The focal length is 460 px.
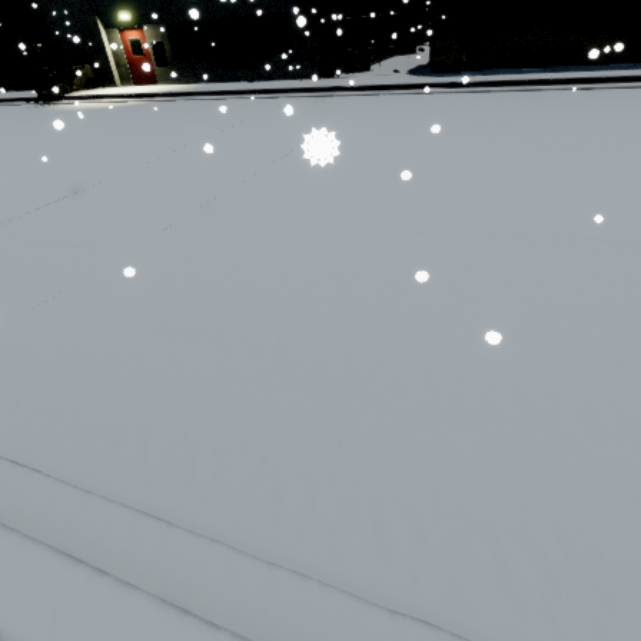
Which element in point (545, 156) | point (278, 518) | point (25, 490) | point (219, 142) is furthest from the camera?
point (219, 142)

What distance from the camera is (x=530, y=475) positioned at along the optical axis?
2.75 meters

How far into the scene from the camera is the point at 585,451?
285cm

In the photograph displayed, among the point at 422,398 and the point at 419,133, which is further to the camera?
the point at 419,133

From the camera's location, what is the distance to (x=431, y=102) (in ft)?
41.7

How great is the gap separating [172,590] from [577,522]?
2.12m

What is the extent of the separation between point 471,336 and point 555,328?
0.72m

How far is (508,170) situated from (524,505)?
6094 millimetres

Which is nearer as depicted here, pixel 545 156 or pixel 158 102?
pixel 545 156

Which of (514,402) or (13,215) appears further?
(13,215)

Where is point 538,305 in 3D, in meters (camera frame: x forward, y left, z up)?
(4.12, -2.00, 0.15)

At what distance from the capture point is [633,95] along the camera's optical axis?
36.4 feet

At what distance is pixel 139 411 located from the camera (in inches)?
140

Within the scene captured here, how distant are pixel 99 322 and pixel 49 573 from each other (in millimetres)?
2798

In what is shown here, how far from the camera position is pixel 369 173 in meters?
7.78

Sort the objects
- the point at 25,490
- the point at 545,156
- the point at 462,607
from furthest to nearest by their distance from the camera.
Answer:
the point at 545,156
the point at 25,490
the point at 462,607

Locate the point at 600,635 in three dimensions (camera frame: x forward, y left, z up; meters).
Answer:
(2.09, -1.23, -1.38)

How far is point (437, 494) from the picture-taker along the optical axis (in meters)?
2.72

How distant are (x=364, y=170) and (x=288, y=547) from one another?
6.70 m

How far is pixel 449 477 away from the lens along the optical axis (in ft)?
9.16

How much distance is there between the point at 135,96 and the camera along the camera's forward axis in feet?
61.7

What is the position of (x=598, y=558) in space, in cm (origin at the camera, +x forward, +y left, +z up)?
(235, -140, -118)

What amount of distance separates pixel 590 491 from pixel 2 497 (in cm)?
348
